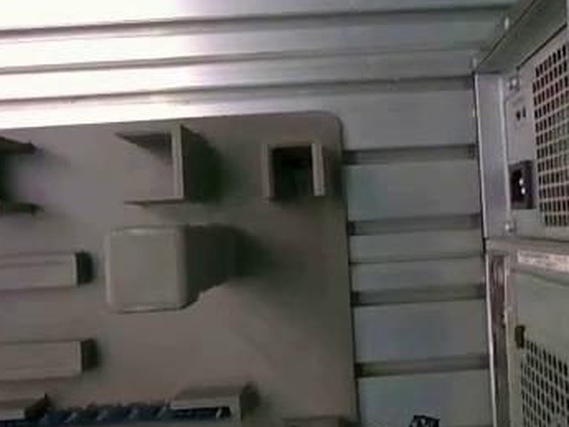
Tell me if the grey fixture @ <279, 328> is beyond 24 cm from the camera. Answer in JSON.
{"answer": true}
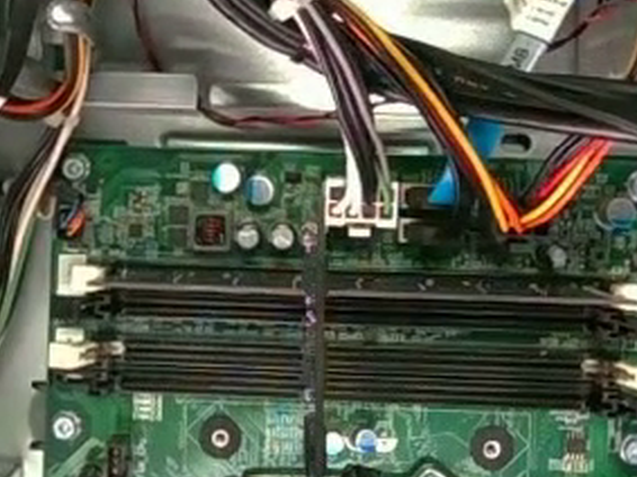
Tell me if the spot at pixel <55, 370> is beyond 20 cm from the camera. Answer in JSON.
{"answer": true}
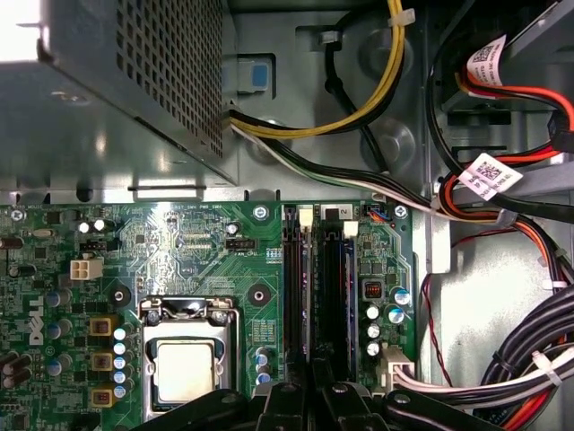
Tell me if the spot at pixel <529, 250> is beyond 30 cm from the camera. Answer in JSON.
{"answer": false}
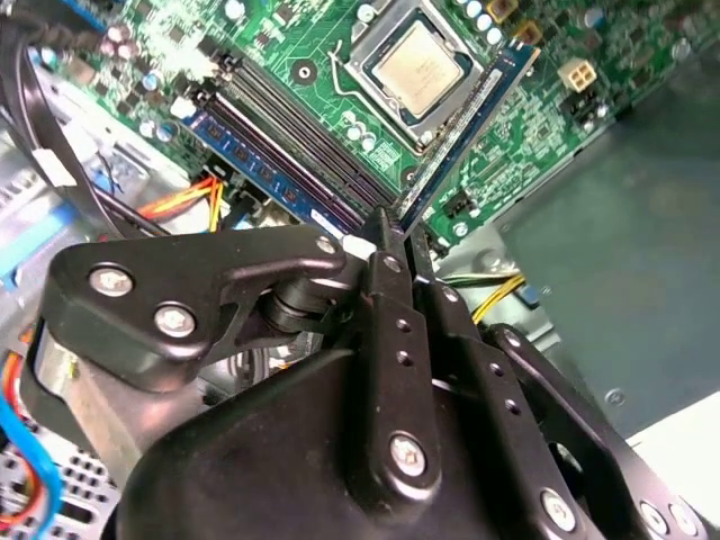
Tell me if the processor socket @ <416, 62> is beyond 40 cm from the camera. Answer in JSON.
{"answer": false}
